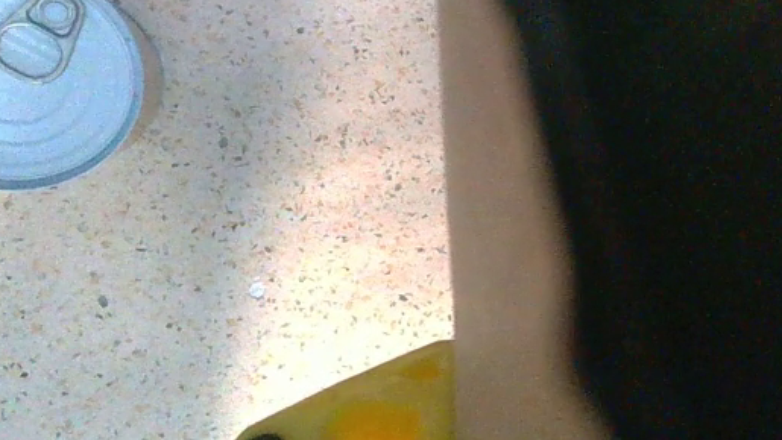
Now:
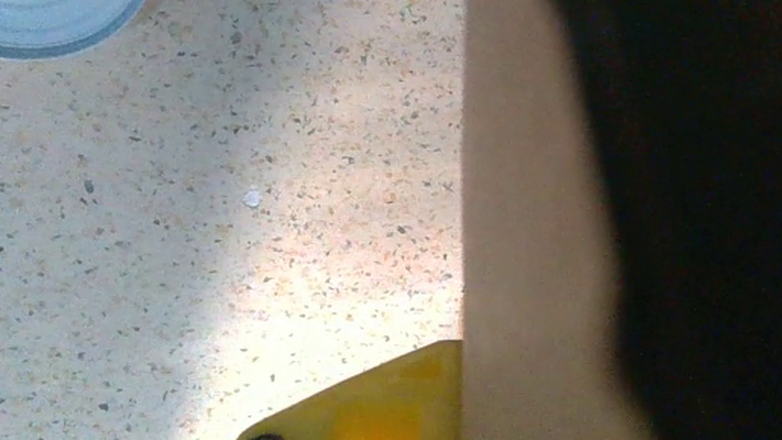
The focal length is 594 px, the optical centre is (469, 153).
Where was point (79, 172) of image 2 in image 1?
[93, 289]
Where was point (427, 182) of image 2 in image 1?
[420, 248]
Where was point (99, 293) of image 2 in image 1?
[122, 404]
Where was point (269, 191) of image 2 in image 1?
[272, 280]
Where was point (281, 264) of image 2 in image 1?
[293, 349]
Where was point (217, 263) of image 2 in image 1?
[232, 357]
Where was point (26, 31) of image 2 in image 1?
[34, 163]
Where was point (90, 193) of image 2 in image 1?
[104, 308]
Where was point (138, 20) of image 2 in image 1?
[132, 140]
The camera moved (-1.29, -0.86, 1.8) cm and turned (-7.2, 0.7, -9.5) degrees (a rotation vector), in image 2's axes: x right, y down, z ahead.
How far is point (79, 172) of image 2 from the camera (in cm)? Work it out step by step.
In image 1: (93, 289)
Lens distortion: small
With the camera's turn undone = (93, 289) rotated by (7.2, -0.7, 9.5) degrees = (77, 150)
Parallax in y = 150 - 172 = -22 px
Pixels from centre = 150 - 153 = -3 px
Depth = (focal length · move down - pixels from centre · move ahead) / parallax = (594 · (-0.86) - (-3) · 1.8) / (-22) = (-510.84 - (-5.4)) / (-22) = -505.44 / (-22) = 23.0 cm
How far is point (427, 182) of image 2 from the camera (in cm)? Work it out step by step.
In image 1: (420, 248)
Lens distortion: small
With the camera's turn undone = (420, 248) rotated by (7.2, -0.7, 9.5) degrees = (405, 163)
Parallax in x = 405 - 427 = -22 px
Pixels from centre = 405 - 469 = -64 px
Depth = (focal length · move right - pixels from centre · move ahead) / parallax = (594 · (-1.29) - (-64) · 1.8) / (-22) = (-766.26 - (-115.2)) / (-22) = -651.06 / (-22) = 29.6 cm
